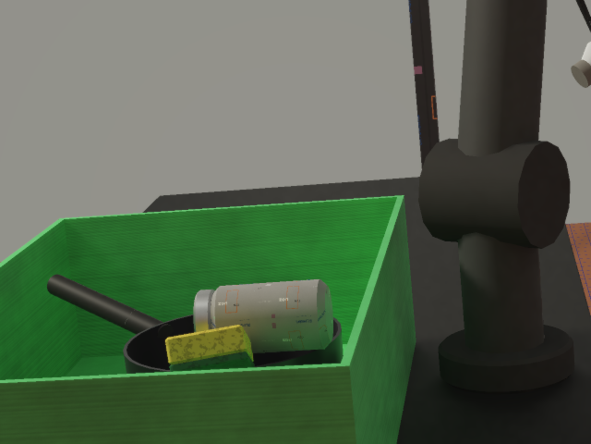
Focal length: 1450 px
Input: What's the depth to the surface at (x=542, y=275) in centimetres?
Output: It's roughly 189 cm from the lens.
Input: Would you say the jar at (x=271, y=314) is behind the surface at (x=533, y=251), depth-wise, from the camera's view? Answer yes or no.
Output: No
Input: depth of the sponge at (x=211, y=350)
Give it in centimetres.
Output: Maybe 114 cm.
